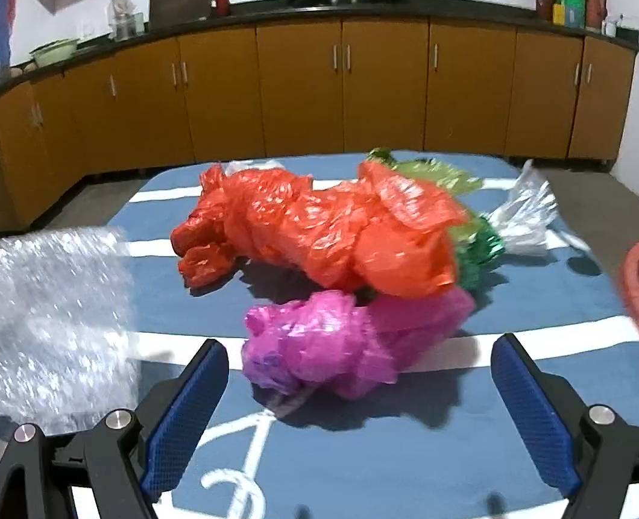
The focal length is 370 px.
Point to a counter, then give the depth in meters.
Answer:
(337,11), 1.299 meters

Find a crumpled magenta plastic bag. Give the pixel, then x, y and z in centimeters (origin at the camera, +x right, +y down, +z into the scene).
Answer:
(325, 342), at (0.3, 4.0, 17.6)

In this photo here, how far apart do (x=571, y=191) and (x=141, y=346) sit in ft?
5.86

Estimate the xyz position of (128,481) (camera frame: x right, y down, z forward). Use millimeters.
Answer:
(-37, 41, 54)

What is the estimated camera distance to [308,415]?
0.20 m

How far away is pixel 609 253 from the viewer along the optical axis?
1.04 metres

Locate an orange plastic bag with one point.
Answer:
(325, 229)

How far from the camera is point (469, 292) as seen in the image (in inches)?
10.80

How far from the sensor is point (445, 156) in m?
0.50

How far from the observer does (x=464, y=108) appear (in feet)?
4.92

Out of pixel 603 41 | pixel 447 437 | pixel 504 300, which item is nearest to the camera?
pixel 447 437

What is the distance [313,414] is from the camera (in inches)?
8.03

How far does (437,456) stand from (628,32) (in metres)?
2.21

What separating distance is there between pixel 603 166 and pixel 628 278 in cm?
197.4

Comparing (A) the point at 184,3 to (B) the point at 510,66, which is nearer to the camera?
(B) the point at 510,66

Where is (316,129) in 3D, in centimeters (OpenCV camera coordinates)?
(-2.0, -58.9, 162.2)

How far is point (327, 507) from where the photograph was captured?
6.17 inches

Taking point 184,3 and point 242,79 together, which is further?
point 184,3

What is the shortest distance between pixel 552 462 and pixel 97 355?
0.19m

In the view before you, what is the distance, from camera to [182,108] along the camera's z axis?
158.1 centimetres
